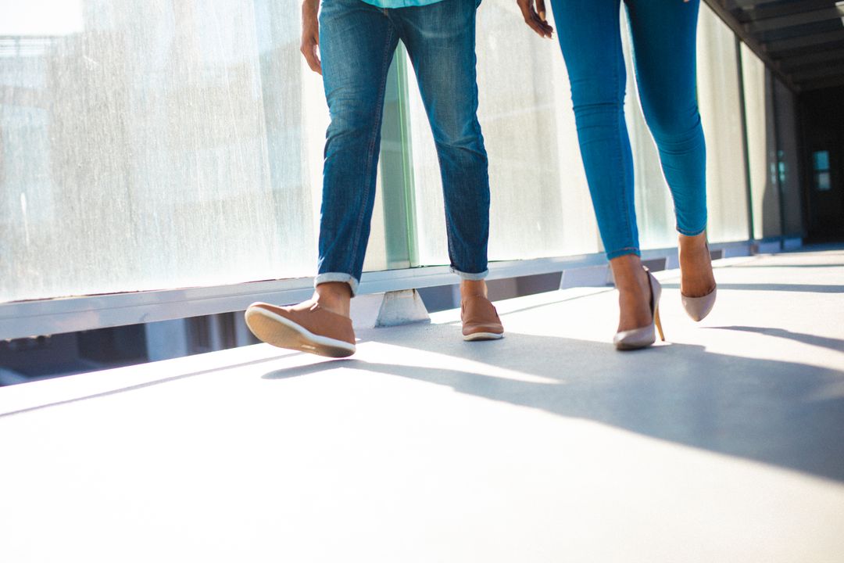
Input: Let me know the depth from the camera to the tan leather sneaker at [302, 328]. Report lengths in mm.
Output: Maybe 2178 millimetres.
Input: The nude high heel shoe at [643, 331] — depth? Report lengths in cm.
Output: 213.2 centimetres, roughly.
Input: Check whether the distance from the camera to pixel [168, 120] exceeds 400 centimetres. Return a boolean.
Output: False
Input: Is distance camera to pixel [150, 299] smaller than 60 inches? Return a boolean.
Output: False
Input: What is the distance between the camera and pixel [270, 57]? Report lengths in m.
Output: I'd estimate 3.006 metres.
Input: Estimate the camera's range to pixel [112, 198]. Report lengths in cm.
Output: The camera is 251.5 centimetres from pixel [112, 198].
